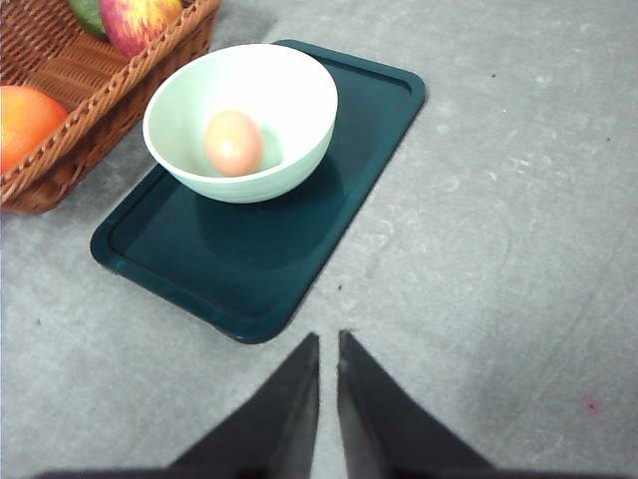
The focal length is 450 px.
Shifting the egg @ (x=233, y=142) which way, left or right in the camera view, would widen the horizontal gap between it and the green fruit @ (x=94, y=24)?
Right.
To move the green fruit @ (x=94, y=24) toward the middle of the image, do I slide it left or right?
Right.
